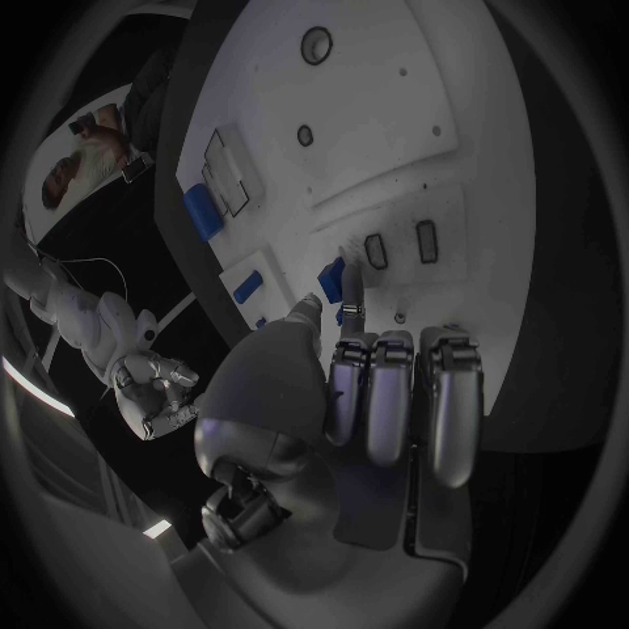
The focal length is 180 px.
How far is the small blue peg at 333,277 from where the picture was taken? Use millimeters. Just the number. 127
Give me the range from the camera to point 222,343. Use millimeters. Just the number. 1077
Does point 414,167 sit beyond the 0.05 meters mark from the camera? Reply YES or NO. YES
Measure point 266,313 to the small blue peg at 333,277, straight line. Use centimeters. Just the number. 14.6
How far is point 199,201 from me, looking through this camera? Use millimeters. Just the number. 176
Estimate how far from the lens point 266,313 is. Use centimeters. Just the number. 24.5
